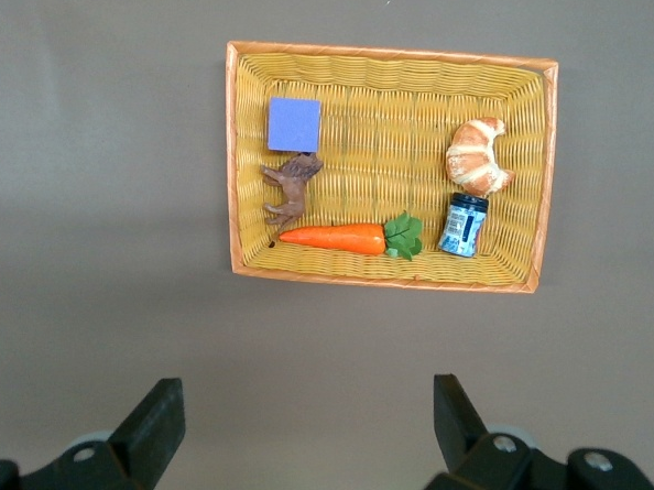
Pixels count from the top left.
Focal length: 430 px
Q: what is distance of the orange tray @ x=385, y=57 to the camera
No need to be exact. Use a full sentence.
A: The range from the camera to the orange tray is 49 cm.
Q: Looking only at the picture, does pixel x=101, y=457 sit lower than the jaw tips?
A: Yes.
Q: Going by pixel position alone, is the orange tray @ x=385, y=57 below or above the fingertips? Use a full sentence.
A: In the 2D image, the orange tray @ x=385, y=57 is above the fingertips.
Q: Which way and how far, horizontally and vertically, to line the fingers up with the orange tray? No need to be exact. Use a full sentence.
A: The sideways and vertical offset from the gripper's axis to the orange tray is 7 cm to the right and 22 cm up.
